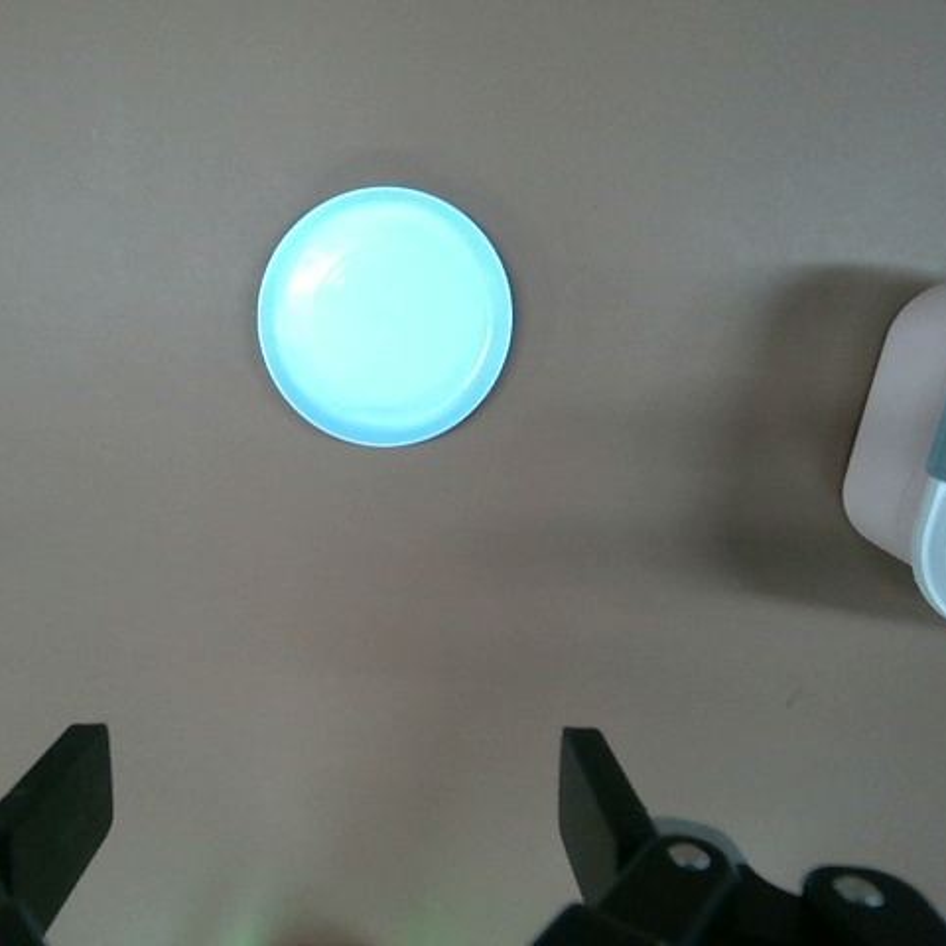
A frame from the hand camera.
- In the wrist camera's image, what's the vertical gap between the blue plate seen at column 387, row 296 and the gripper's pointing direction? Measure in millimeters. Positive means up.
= +163
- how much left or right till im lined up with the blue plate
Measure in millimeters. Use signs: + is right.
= +13
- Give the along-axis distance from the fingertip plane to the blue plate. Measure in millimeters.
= 413
